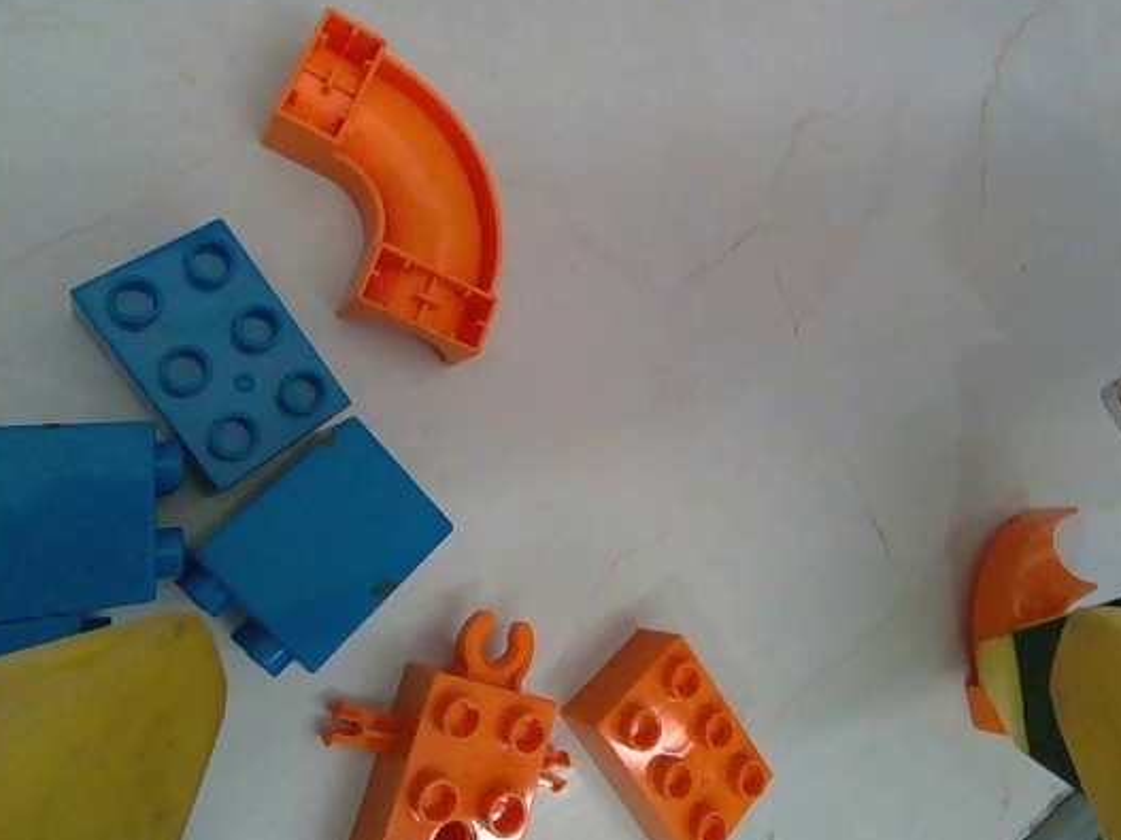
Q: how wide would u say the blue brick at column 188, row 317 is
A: ~3.2 cm
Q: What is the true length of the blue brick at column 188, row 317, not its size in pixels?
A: ~4.7 cm
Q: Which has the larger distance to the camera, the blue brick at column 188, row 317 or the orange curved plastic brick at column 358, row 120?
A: The orange curved plastic brick
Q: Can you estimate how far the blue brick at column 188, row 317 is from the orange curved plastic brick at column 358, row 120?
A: ~6.4 cm
